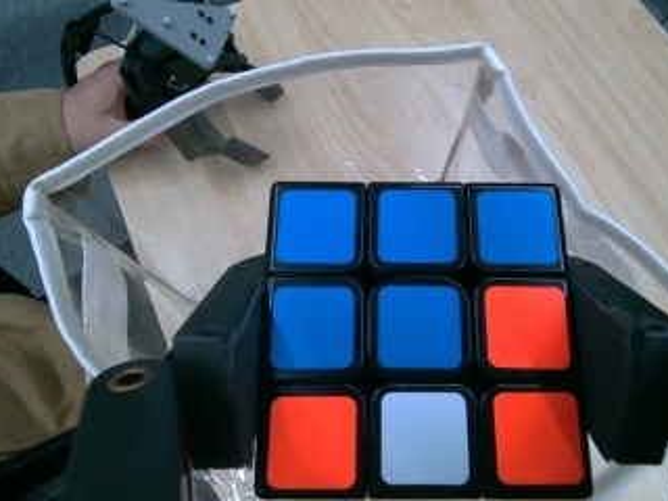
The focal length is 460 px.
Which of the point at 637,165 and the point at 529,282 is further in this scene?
the point at 637,165

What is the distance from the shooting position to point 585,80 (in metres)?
0.448

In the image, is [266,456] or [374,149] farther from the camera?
[374,149]

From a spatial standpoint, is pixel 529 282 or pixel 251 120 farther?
pixel 251 120

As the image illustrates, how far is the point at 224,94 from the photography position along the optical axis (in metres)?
0.219

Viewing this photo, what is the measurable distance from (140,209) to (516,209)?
0.401 meters

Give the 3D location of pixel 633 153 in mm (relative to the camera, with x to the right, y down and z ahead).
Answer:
(291, -95, 418)

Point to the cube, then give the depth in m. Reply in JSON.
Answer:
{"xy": [416, 332], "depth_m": 0.082}

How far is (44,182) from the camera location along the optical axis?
0.666ft

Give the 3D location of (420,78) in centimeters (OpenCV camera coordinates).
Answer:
(9.0, -17.8, 46.3)

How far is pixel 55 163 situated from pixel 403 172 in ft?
1.022

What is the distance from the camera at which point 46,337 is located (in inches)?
14.96

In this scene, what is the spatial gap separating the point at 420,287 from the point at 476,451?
3.0 centimetres

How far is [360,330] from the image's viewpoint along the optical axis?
83 mm

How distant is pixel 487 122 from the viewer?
23.7 centimetres

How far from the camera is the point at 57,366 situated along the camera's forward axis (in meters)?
0.374

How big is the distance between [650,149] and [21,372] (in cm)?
57.8

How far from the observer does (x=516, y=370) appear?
0.256 ft
